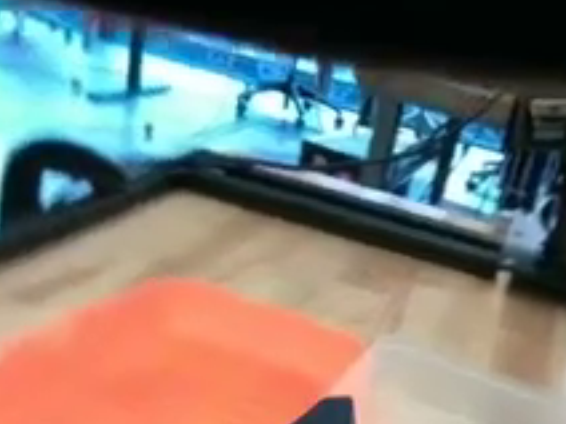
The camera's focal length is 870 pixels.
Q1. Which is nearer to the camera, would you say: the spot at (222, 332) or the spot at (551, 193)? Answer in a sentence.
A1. Of the two, the spot at (222, 332) and the spot at (551, 193), the one nearest the camera is the spot at (222, 332).

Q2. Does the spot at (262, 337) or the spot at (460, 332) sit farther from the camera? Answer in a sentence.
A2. Of the spot at (262, 337) and the spot at (460, 332), the one sitting further away is the spot at (460, 332).

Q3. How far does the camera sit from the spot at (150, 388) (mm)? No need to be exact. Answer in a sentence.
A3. The distance between the lens and the spot at (150, 388) is 460 millimeters.

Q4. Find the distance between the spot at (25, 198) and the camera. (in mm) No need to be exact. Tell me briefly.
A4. The camera depth at the spot at (25, 198) is 742 millimeters.

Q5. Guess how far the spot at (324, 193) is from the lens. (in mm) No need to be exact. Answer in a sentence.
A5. The distance between the lens and the spot at (324, 193) is 846 millimeters.

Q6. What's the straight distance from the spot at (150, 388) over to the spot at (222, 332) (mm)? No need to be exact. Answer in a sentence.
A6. From the spot at (150, 388) to the spot at (222, 332) it is 75 millimeters.

